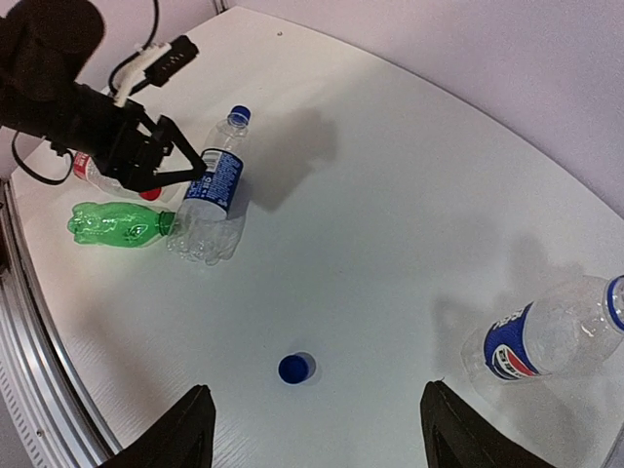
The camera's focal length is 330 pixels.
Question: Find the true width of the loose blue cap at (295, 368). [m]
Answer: 0.031

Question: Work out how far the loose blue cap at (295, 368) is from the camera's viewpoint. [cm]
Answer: 32.1

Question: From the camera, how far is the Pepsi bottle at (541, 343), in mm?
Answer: 175

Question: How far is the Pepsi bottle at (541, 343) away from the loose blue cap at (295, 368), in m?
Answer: 0.232

